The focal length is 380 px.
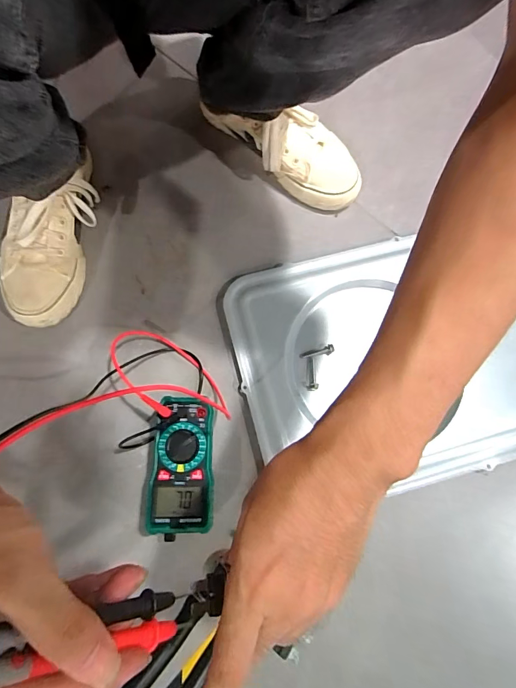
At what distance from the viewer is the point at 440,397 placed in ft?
0.654

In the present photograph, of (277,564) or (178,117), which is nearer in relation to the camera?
(277,564)

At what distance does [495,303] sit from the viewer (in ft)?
0.589

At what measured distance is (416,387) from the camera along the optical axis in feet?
0.630

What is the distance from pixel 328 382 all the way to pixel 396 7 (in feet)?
1.233

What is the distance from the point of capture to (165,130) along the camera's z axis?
557 millimetres

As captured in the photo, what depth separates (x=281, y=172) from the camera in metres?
0.499

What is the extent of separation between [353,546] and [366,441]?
0.198 ft

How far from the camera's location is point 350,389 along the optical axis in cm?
20.8

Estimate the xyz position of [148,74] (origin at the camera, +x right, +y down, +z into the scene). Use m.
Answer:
(-0.163, -0.400, 0.564)

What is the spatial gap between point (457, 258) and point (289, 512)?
6.03 inches

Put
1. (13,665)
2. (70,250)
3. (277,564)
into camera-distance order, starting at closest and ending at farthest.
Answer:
(13,665) < (277,564) < (70,250)

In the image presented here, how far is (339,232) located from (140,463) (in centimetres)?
38.6

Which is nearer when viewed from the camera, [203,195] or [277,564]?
[277,564]

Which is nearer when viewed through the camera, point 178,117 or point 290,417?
point 290,417

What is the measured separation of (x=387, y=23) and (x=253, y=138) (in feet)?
0.978

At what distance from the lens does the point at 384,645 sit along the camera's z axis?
0.395 metres

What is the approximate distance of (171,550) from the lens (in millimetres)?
408

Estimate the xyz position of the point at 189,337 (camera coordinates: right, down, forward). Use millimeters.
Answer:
(-85, -7, 471)

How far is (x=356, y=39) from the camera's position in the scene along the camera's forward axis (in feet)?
0.762

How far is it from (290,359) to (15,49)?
0.365 metres

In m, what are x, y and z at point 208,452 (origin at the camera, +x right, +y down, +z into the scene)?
(-0.052, 0.115, 0.403)

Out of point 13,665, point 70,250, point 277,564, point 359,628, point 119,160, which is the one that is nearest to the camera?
point 13,665
